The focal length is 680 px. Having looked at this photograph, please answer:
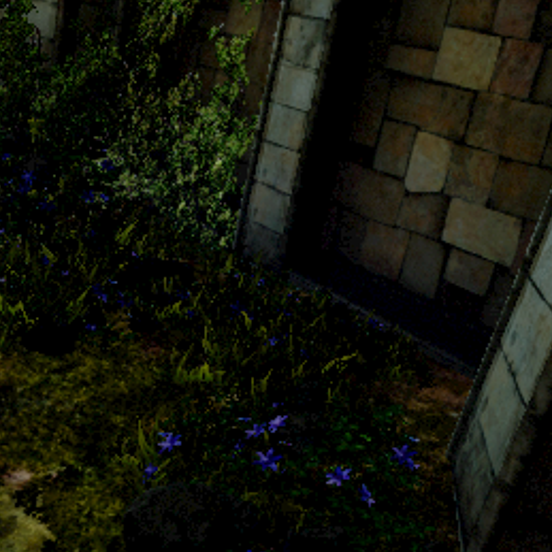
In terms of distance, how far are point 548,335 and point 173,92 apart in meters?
6.32

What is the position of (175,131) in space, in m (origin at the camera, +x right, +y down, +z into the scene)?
(-1.00, -1.61, 7.78)

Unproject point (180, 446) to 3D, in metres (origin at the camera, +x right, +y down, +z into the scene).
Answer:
(-0.41, 0.81, 3.48)

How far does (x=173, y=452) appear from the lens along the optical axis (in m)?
3.56

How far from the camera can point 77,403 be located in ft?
13.0

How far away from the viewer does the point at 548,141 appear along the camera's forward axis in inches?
186

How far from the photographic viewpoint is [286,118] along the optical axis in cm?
624

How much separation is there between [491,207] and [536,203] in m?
0.40

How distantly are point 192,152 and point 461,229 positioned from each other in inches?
154

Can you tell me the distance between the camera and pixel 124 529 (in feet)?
9.65

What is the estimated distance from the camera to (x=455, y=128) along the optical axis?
5.38 meters

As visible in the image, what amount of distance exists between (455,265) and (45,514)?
347 centimetres

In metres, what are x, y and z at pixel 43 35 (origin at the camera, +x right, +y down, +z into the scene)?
(-2.47, -2.72, 8.20)

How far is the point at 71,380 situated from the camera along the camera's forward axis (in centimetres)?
420

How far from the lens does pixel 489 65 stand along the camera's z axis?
512 cm

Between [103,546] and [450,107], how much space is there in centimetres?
407

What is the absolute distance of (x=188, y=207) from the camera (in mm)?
7446
